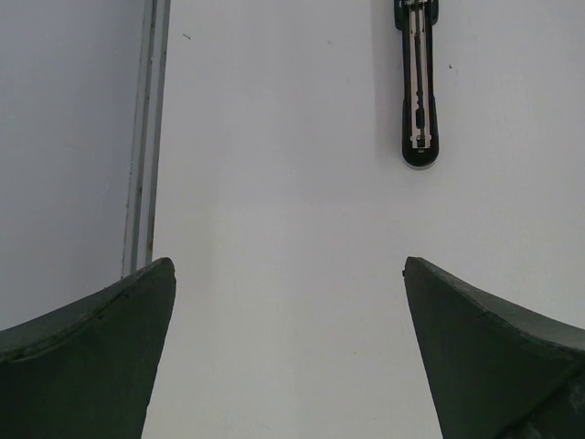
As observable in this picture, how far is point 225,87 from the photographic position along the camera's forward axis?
1.296ft

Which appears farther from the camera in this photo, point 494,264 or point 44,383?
point 494,264

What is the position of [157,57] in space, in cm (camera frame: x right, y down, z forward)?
(-14.7, -17.7, 43.1)

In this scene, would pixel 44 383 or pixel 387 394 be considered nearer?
pixel 44 383

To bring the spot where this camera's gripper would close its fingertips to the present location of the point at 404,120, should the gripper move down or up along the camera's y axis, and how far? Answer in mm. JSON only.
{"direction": "up", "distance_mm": 98}

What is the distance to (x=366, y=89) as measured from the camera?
35.3cm

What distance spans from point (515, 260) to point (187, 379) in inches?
11.27

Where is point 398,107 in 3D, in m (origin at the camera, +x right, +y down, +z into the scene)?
(0.092, -0.097, 0.342)

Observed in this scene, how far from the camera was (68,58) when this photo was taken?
0.377 meters

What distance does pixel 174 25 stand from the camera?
1.407ft

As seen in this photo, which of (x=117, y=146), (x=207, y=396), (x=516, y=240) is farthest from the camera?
(x=117, y=146)

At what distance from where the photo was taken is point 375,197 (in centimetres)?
33.2

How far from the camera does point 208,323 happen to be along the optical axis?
35.0 cm

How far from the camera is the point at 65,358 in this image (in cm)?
7.8

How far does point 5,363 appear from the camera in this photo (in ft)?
0.203

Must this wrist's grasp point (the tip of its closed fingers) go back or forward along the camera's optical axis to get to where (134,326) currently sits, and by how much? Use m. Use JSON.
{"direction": "back", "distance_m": 0.039}

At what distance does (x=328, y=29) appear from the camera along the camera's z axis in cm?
37.6

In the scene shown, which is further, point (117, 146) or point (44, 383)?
point (117, 146)

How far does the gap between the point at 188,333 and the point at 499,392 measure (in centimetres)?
31.1

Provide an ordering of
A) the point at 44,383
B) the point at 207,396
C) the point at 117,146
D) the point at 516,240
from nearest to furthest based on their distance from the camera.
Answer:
1. the point at 44,383
2. the point at 516,240
3. the point at 207,396
4. the point at 117,146

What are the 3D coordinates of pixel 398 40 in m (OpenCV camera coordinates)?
(0.095, -0.161, 0.355)

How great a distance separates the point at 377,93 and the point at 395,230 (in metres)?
0.124

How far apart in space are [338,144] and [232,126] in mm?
107

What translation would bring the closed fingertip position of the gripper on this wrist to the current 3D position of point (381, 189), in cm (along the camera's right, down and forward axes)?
(7.6, -4.4, 18.3)

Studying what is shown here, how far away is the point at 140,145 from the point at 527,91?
1.225 feet

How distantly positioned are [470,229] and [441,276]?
0.212m

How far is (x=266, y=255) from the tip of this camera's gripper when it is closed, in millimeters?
201
